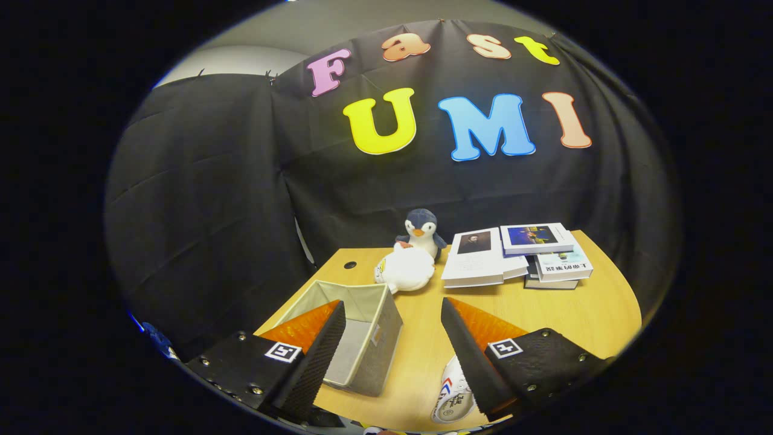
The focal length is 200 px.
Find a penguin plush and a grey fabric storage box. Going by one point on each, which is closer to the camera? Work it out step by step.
Penguin plush: pixel (423, 237), depth ≈ 64.8 cm
Grey fabric storage box: pixel (360, 364), depth ≈ 20.8 cm
Comparison: 20.8 < 64.8
Answer: grey fabric storage box
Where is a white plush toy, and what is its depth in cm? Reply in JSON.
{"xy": [403, 269], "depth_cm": 55.1}
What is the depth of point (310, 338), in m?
0.084
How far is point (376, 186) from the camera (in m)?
0.904
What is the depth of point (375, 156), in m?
0.837
